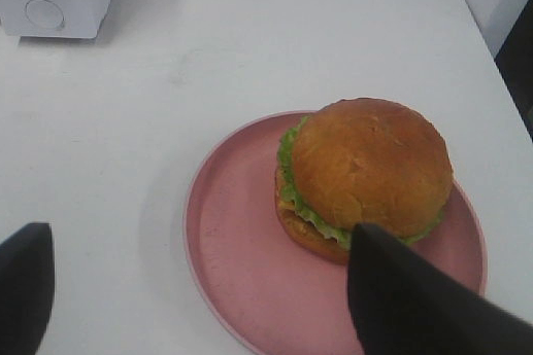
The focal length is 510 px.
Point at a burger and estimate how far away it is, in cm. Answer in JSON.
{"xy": [364, 175], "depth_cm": 32.0}
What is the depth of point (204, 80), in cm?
50.4
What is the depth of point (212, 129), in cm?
46.4
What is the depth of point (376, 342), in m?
0.106
